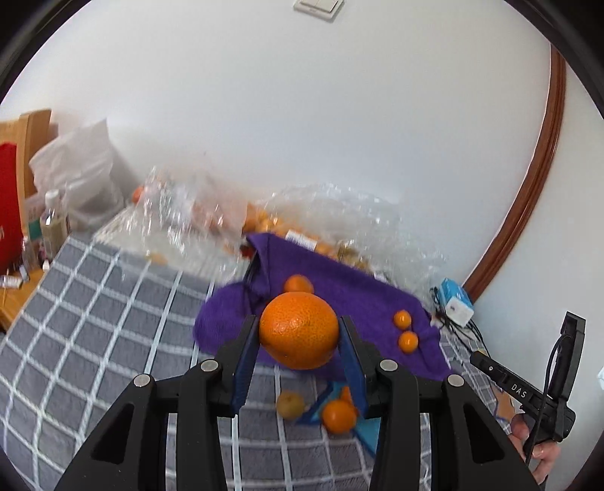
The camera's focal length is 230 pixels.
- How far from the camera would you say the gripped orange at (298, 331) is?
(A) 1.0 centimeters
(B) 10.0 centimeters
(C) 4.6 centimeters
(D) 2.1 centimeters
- B
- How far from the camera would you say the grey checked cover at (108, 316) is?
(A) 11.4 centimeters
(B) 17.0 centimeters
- B
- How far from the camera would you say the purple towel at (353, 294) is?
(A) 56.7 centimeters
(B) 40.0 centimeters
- B
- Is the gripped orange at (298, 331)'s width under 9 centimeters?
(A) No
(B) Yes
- B
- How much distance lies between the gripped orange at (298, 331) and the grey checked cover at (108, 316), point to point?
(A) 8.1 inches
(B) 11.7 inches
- A
